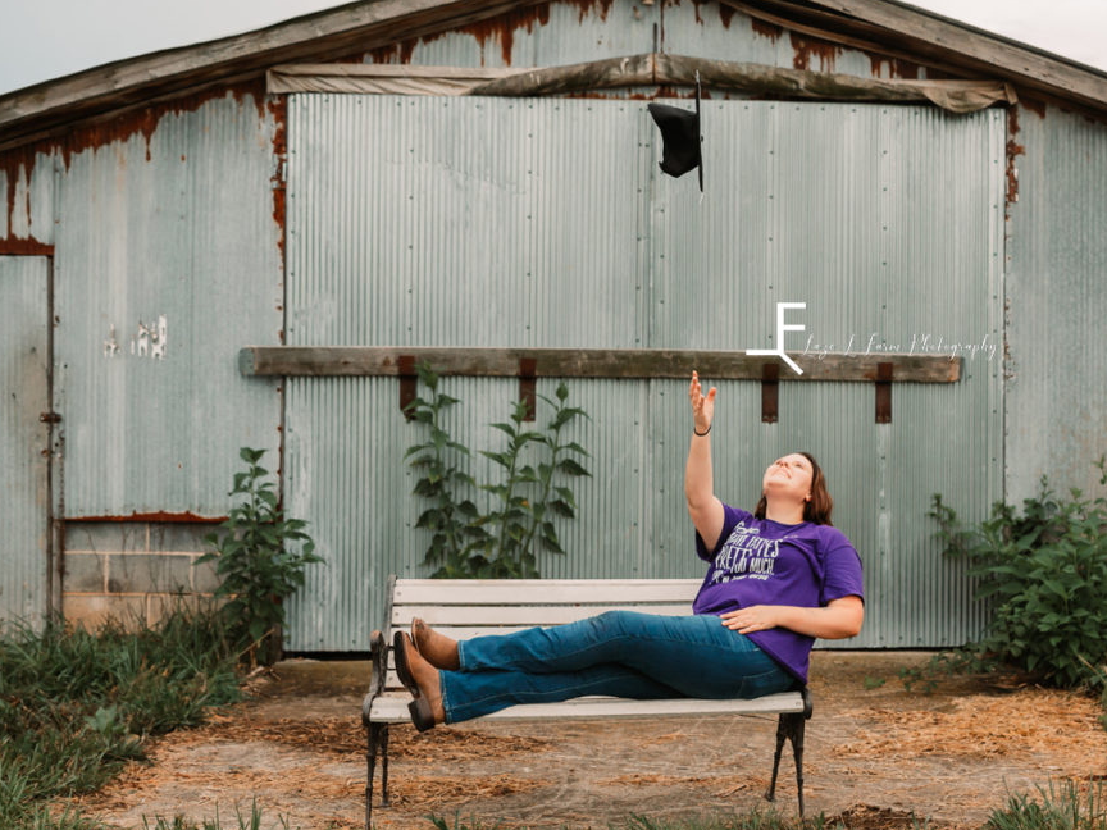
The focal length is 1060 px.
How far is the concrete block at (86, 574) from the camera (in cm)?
645.3
